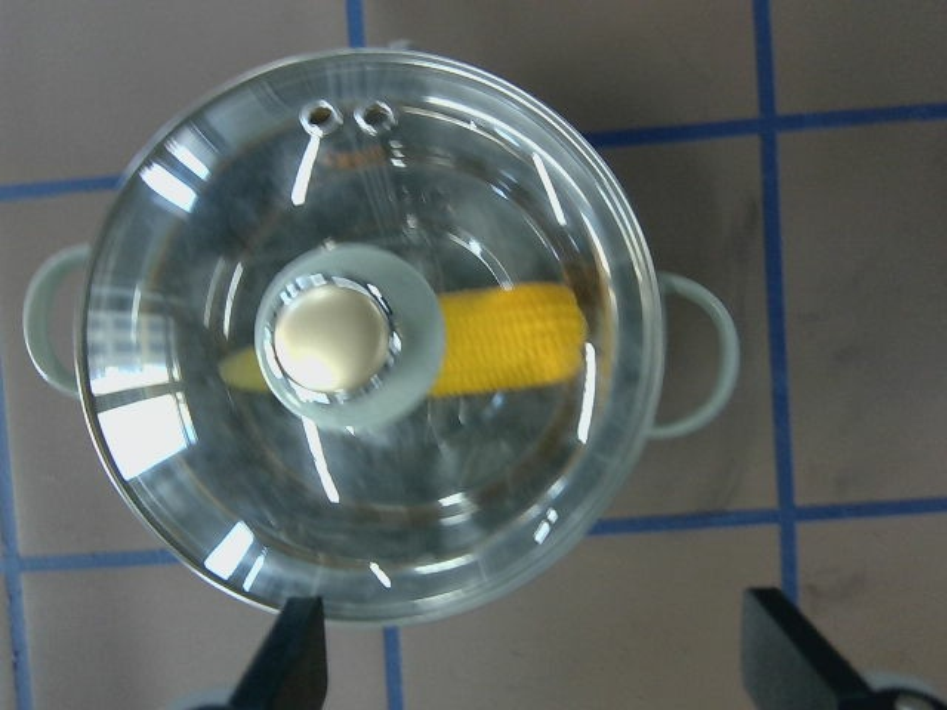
Prompt: how much to nudge the hand left or right for the pot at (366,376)
Answer in cm. Roughly is fine.
Response: left by 5

Prompt: In the end effector frame, what up/down move lines me up with the pot? Answer in cm. Roughly is fine.
Response: up by 4

Prompt: How much approach distance remains between the fingertips and the pot? Answer in cm. Roughly is fine. Leave out the unit.
Response: 8

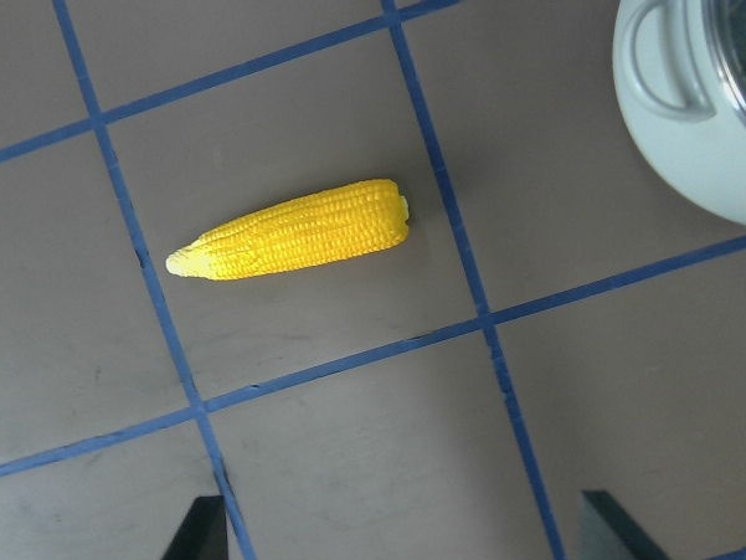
Prompt: how much to nudge the hand left or right for the pot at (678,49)
Answer in cm. Roughly is fine.
Response: right by 17

Prompt: In the end effector frame, what up/down move lines me up with the pot? Answer in cm. Roughly is fine.
Response: up by 18

Prompt: How much approach distance remains between the fingertips and the pot? Answer in cm. Roughly is fine. Leave out the unit.
Response: 17

